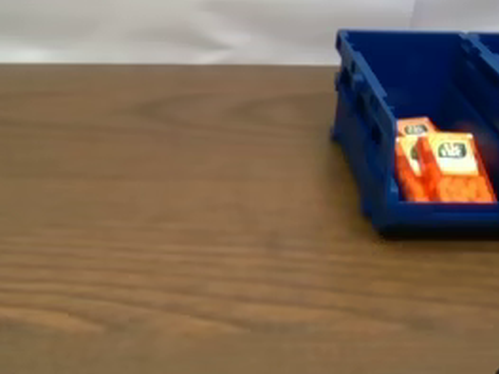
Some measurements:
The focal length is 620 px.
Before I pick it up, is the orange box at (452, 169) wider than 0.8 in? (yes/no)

yes

